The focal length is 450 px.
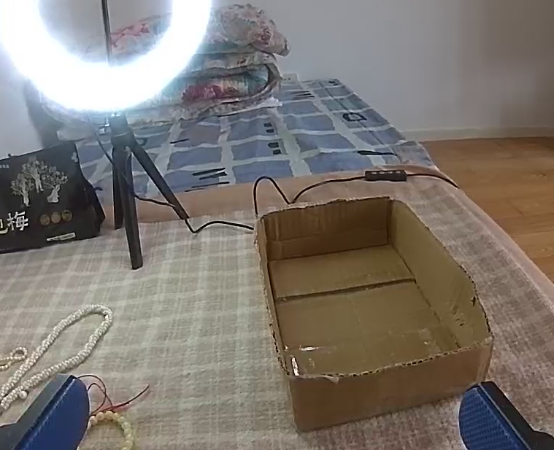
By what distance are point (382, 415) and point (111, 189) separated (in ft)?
2.24

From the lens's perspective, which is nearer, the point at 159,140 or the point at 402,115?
the point at 159,140

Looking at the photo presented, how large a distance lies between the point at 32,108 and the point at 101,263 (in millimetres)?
902

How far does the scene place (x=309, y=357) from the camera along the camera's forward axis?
0.39 metres

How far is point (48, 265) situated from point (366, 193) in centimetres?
48.5

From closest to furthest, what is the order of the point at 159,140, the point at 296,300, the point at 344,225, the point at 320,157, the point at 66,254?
1. the point at 296,300
2. the point at 344,225
3. the point at 66,254
4. the point at 320,157
5. the point at 159,140

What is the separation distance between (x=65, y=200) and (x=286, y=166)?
1.378ft

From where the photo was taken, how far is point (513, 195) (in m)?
1.37

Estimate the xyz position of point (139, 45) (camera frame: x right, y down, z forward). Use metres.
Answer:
(-0.379, -0.505, 1.147)

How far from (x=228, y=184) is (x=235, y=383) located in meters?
0.49

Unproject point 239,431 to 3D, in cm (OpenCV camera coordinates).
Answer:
(-2.9, 16.1, 32.5)

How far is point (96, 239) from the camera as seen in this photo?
0.64m

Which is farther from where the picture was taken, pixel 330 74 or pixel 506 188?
pixel 330 74

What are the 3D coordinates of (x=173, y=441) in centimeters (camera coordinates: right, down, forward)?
(-8.1, 17.0, 31.8)

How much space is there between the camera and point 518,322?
390 millimetres

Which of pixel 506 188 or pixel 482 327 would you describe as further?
pixel 506 188

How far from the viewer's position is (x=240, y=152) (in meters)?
0.98

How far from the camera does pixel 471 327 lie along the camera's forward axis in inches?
13.93

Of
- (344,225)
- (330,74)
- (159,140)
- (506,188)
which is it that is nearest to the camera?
(344,225)

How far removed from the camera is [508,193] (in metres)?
1.40

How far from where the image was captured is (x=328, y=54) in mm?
1702

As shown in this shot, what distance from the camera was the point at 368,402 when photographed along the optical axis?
1.006 ft

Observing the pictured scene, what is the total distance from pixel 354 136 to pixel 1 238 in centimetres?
76.7
